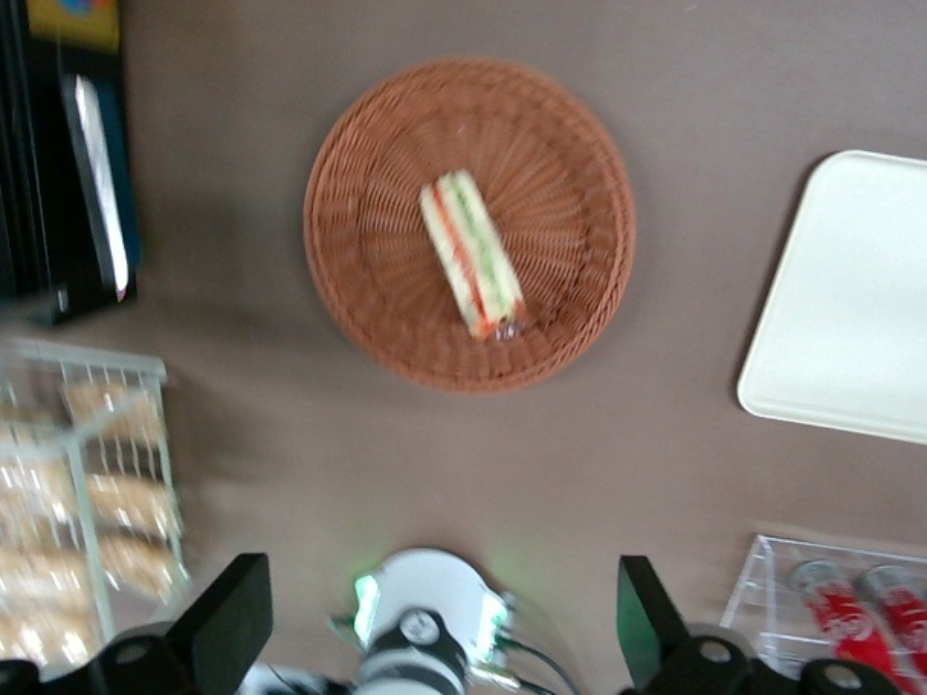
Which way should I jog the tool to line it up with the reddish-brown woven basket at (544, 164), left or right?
right
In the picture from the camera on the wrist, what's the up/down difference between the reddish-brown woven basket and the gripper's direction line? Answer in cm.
17.7 cm up
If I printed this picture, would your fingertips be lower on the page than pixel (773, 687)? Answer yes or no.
no
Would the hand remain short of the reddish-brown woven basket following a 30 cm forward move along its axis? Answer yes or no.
yes
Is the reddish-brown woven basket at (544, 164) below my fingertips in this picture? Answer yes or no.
no
